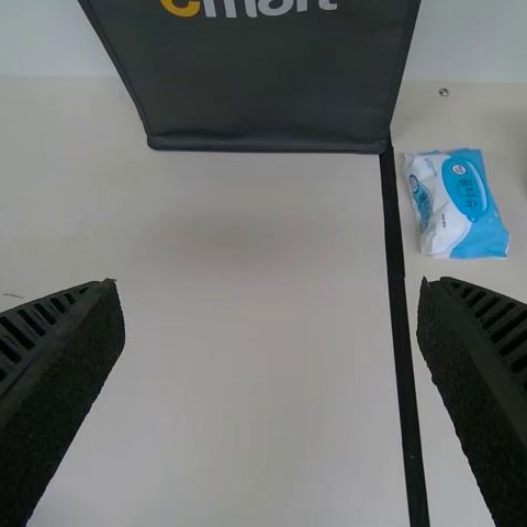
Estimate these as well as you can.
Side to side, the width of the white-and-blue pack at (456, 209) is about 81mm.
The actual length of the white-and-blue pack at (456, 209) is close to 120mm.
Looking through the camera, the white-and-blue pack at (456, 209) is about 442mm away.
